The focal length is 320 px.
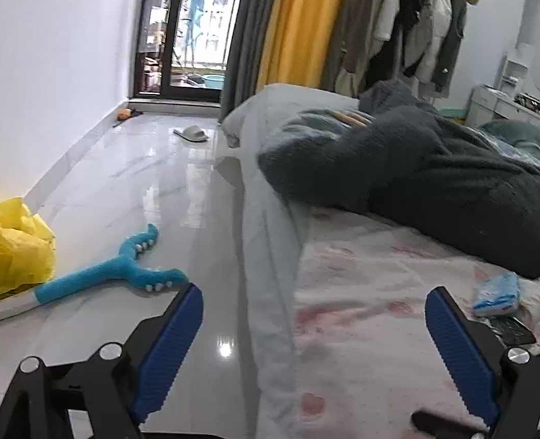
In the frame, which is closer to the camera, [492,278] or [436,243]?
[492,278]

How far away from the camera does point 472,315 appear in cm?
30.1

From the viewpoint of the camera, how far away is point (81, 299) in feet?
2.442

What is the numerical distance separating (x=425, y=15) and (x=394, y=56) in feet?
1.223

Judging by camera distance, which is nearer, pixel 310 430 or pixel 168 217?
pixel 310 430

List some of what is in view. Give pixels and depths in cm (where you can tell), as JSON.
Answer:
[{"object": "grey blanket", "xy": [469, 192], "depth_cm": 40.2}, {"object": "yellow bag", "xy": [7, 248]}, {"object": "small blue packet", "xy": [497, 293], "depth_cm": 29.9}, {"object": "bed", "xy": [366, 356], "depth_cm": 25.6}]

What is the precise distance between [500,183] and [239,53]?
1702 millimetres

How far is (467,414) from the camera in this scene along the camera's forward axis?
192 millimetres

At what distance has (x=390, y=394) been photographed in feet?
0.728

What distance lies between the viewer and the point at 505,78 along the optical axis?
189.4 cm

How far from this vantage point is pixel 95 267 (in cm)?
79.1

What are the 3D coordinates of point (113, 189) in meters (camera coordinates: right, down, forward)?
(-0.654, -0.116, 1.196)

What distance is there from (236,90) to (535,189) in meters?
1.749

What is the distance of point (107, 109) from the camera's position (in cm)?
165.0

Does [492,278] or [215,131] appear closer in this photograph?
[492,278]

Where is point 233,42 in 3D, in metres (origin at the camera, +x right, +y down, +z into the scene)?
(-0.245, -1.039, 1.667)

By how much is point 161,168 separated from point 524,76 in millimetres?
2678

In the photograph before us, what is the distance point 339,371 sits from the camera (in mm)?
252
